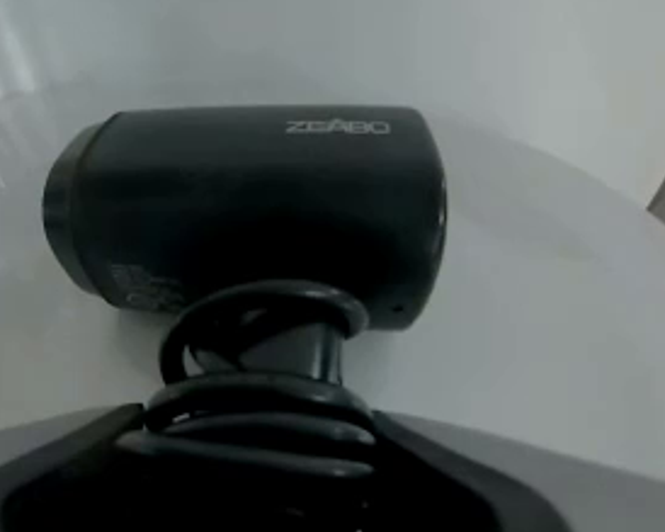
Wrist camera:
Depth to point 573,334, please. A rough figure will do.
The depth is 18 cm.
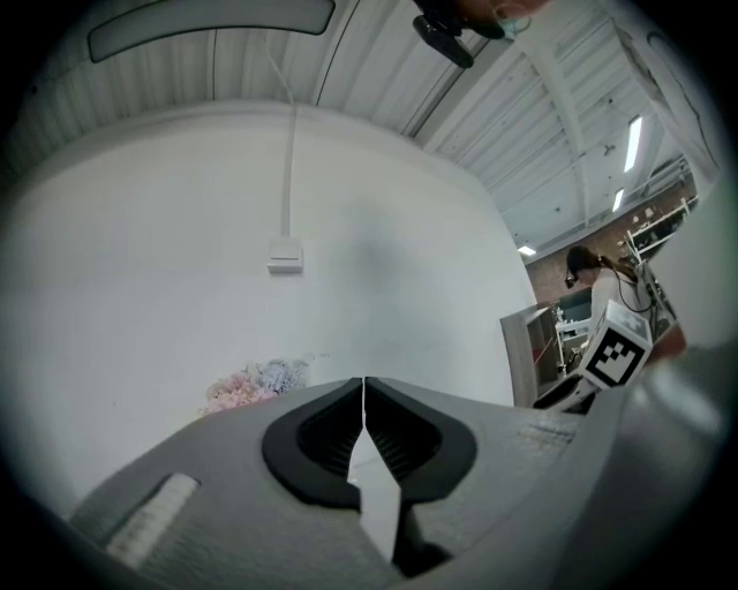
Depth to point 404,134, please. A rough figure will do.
The depth is 113 cm.
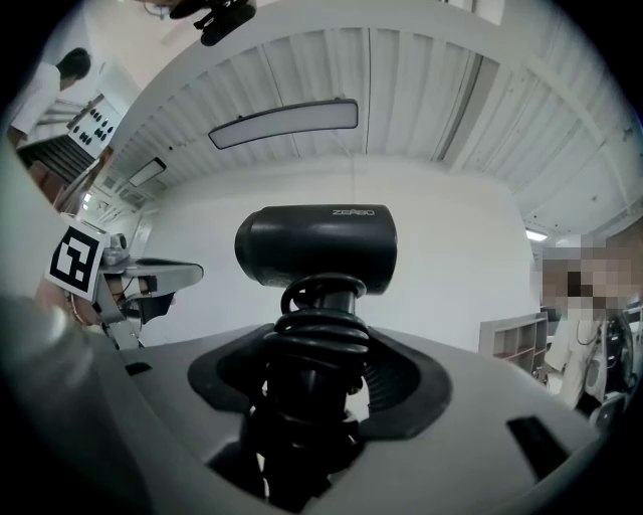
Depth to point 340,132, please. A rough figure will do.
The depth is 118 cm.
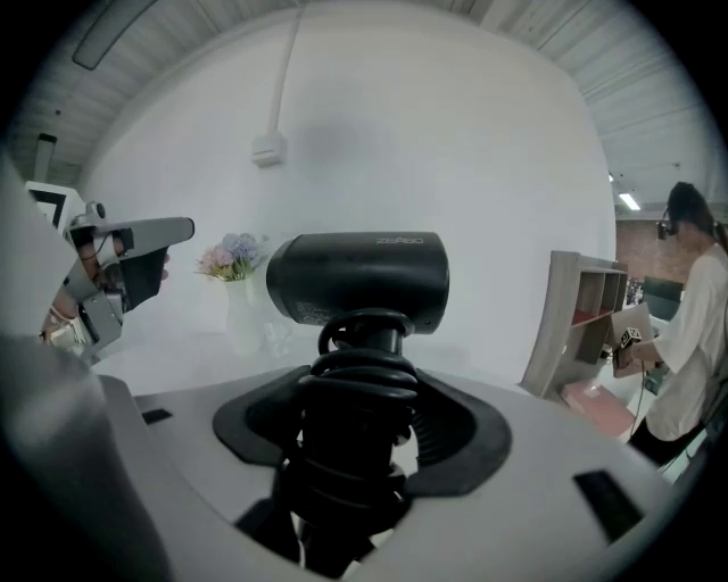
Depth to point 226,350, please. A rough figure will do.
The depth is 42 cm.
